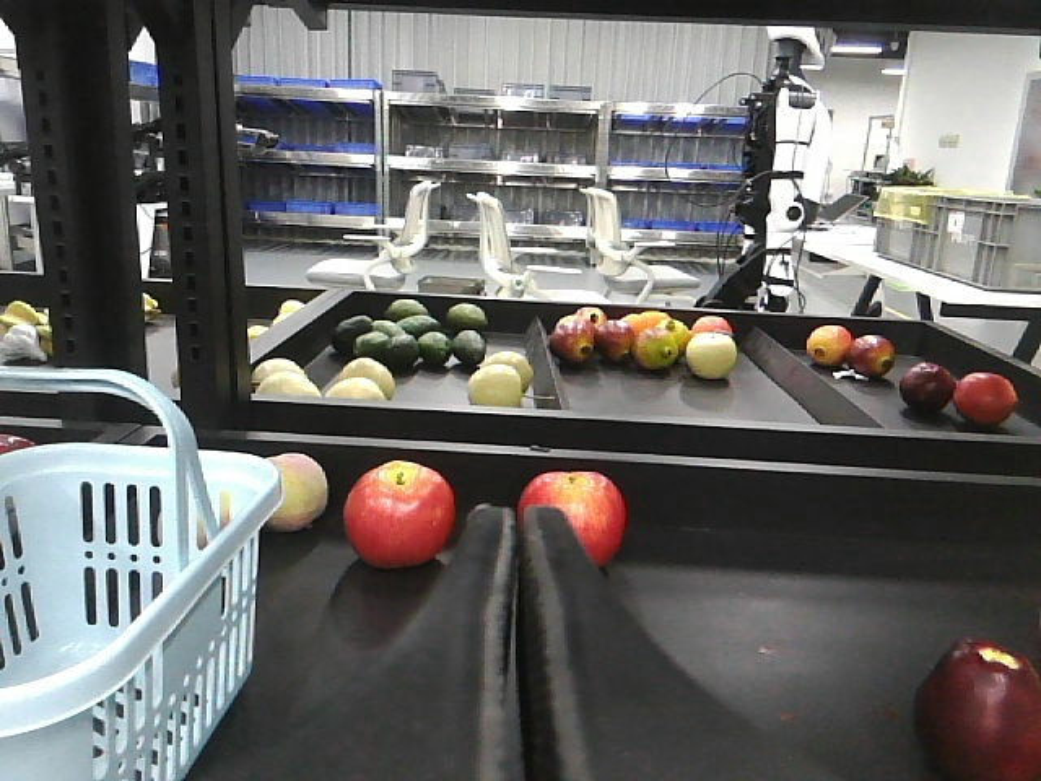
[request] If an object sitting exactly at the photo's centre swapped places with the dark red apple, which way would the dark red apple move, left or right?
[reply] left
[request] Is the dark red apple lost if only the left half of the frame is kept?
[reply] yes
